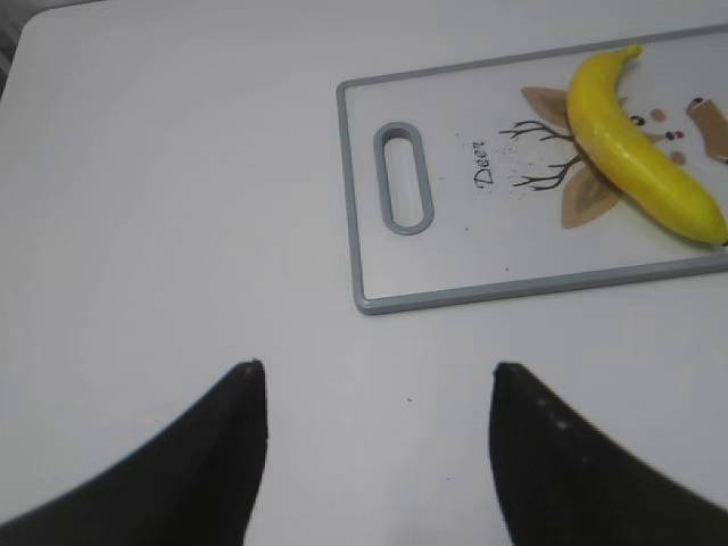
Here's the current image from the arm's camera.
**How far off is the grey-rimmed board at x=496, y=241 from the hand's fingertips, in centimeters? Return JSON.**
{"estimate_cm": 30.8}

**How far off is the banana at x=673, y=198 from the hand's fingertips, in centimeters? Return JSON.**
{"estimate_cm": 33.9}

